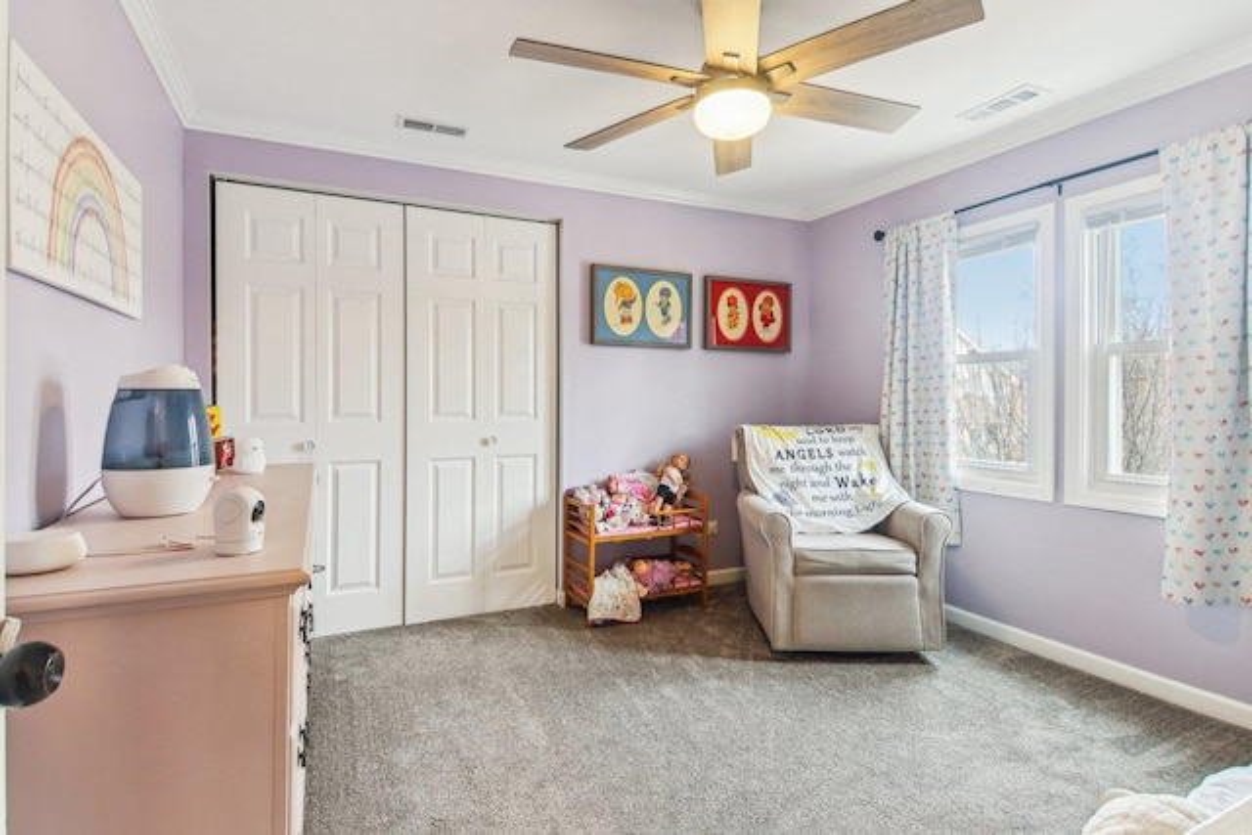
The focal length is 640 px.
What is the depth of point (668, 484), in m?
3.572
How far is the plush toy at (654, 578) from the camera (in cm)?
346.1
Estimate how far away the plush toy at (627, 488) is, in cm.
357.1
